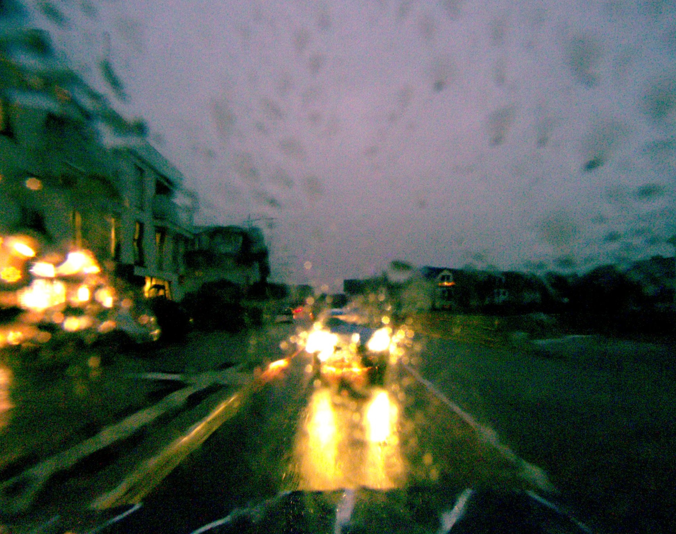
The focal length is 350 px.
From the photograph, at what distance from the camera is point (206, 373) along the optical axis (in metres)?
8.16

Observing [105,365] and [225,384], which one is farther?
[105,365]

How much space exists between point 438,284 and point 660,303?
36110mm

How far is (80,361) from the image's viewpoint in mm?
9184

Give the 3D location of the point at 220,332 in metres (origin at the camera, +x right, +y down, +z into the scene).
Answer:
(-6.41, 3.63, 19.27)

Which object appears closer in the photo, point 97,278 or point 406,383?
point 406,383

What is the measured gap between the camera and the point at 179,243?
26.1m

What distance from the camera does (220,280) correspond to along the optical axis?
37319mm

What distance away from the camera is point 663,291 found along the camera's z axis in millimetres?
32744

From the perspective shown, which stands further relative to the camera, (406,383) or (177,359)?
(177,359)

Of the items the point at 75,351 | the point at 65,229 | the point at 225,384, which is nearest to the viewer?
the point at 225,384

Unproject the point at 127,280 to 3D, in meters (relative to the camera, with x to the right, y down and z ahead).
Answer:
(-10.26, 0.75, 17.67)

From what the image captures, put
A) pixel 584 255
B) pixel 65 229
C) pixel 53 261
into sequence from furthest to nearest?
pixel 584 255 > pixel 65 229 > pixel 53 261

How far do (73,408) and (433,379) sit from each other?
6.71 m

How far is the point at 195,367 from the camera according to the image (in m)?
8.77

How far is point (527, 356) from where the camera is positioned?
36.9ft

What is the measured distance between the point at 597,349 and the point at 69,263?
779 inches

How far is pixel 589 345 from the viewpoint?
12.4 metres

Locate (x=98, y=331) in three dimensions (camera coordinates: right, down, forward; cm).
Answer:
(-665, 184, 990)

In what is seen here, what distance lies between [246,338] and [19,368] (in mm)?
9506

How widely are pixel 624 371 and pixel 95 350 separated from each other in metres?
14.6

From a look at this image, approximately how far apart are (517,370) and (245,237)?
118 feet

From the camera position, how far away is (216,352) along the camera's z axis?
38.7ft
